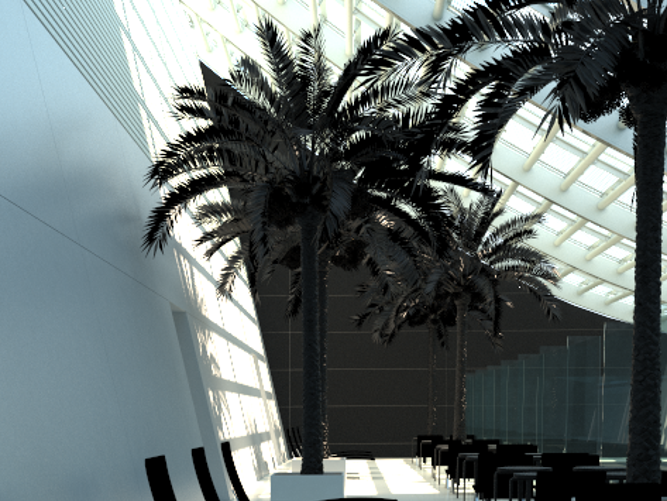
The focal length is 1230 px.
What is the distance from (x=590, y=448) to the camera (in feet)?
63.1

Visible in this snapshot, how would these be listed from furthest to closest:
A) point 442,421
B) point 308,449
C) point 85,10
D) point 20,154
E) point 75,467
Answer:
1. point 442,421
2. point 85,10
3. point 308,449
4. point 20,154
5. point 75,467

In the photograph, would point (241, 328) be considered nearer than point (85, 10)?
No

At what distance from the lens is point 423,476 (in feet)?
95.1

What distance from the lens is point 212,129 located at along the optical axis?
688 inches

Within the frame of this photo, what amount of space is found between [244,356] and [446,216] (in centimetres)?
1436

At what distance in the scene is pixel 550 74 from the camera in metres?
13.1

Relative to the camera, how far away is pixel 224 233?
22323 millimetres

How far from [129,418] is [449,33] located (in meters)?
5.03

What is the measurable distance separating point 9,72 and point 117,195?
493cm

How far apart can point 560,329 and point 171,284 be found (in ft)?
79.0

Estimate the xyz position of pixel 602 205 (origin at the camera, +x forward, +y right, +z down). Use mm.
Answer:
(29065, 6051, -925)

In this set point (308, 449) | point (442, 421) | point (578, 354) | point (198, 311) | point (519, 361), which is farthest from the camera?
point (442, 421)

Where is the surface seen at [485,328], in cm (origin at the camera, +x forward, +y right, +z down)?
(4190, 508, 257)

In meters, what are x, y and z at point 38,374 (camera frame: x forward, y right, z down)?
(9.77, -2.34, 0.95)

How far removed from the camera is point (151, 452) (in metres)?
14.1

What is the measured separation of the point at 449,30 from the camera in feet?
39.0

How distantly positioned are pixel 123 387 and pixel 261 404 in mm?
20835

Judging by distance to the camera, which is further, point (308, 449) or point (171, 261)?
point (171, 261)

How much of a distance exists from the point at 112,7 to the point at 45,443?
13286 millimetres

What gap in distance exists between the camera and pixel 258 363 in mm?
36976

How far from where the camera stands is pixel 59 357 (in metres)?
10.7
